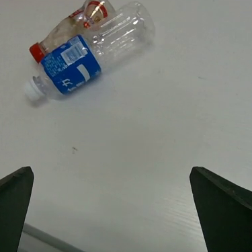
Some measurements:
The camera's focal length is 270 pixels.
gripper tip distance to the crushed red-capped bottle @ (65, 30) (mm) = 344
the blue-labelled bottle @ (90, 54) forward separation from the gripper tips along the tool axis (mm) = 240
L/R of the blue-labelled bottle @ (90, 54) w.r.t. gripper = left
